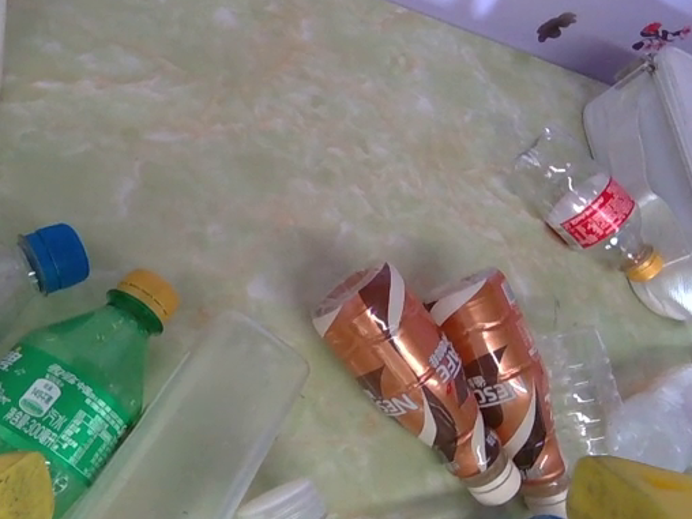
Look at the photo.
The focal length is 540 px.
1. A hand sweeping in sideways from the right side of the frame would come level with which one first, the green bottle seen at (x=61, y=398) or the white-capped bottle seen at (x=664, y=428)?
the white-capped bottle
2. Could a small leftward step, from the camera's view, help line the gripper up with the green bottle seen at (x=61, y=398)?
yes
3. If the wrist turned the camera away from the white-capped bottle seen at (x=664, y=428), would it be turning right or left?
left
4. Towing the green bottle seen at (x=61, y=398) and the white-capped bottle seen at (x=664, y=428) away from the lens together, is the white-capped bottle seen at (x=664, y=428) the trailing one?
no
